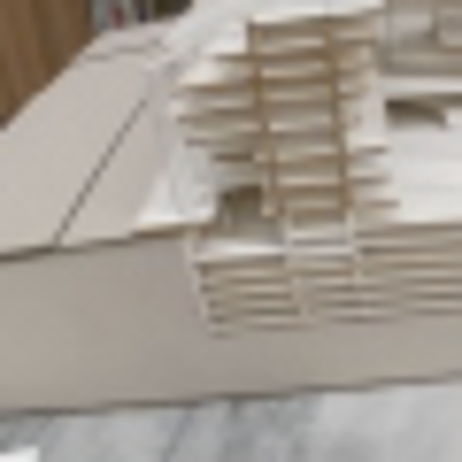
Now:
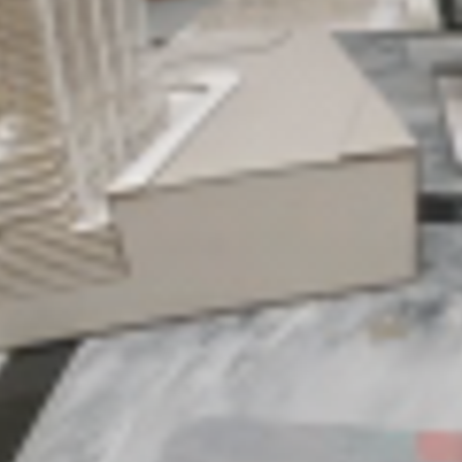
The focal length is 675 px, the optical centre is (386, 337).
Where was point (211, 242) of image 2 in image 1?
out of view
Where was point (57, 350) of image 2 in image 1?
out of view
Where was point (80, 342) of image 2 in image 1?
out of view
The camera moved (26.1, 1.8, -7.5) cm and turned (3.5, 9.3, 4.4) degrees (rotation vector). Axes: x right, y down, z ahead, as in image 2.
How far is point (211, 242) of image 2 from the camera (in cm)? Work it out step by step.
Match in image 1: out of view, so can't triangulate
Depth by eye ≈ 35.7 cm
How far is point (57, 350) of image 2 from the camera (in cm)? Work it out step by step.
Match in image 1: out of view, so can't triangulate
Depth by eye ≈ 36.6 cm
